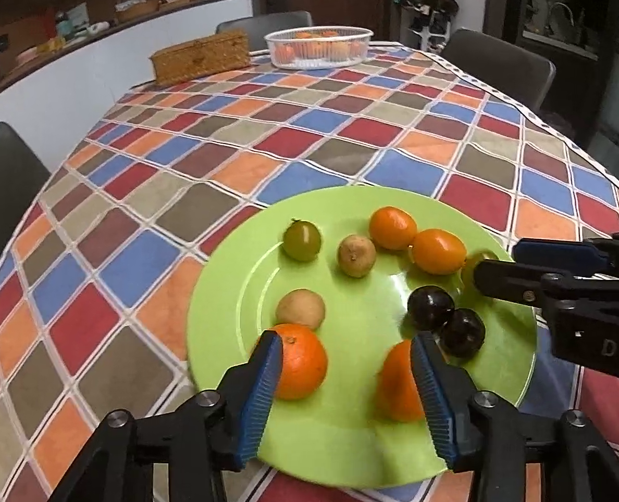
Which of the two, point column 150, row 343 or point column 578, row 306, is further from the camera? Answer in a sentence. Answer: That's point column 150, row 343.
How far from point column 517, row 162 is point column 306, row 39? Tell me briefly. Answer: Around 48.4 cm, point to point.
Point column 306, row 39 or point column 517, row 162: which one is farther away from the camera? Answer in a sentence. Answer: I think point column 306, row 39.
What's the depth of point column 226, row 64 in this frame? Tell me briefly. Answer: 68.7 cm or so.
What's the camera's distance to point column 463, row 231? Tell me briefly. Answer: Roughly 22.0 cm from the viewpoint.
Please report the distance between the lens and point column 350, row 79. Tell me briefly. Answer: 55.2 cm, roughly.
Checking: how far is point column 578, row 306 from point column 463, row 231? Tell me briefly. Answer: About 15.2 cm apart.
